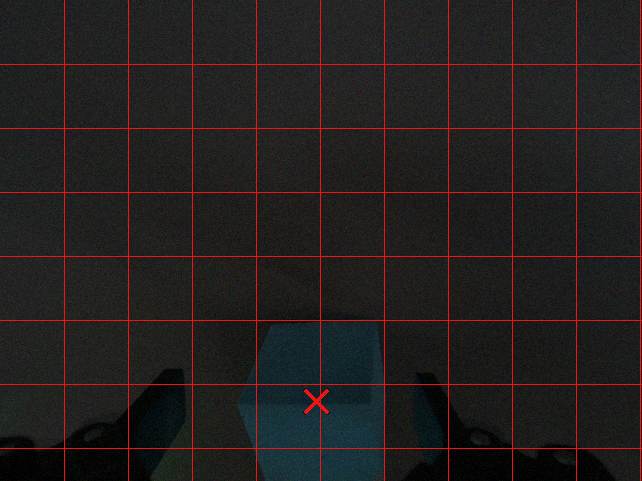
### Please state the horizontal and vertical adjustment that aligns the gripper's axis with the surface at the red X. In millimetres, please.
7mm to the right and 7mm down

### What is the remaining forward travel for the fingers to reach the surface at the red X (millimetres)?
Around 6mm

